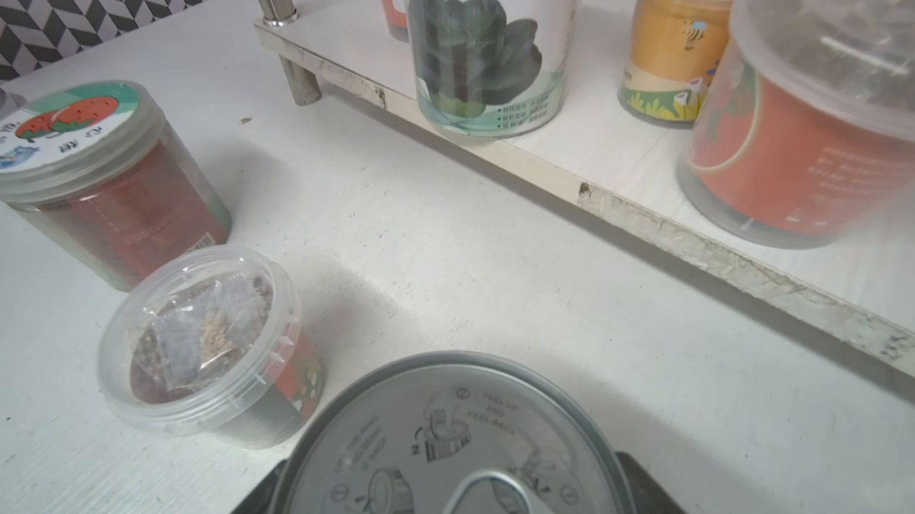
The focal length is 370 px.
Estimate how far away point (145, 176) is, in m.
0.19
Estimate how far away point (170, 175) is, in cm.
20.1
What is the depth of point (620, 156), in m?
0.18
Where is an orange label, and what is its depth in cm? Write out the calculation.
Position in the image: (799, 169)
Edges: (771, 225), (828, 115)
Apparent size = sqrt((828 - 771)^2 + (225 - 115)^2) = 124 px
Actual size ≈ 3.9 cm
Depth = focal length * actual size / apparent size = 370 * 3.9 / 124 = 11.6 cm
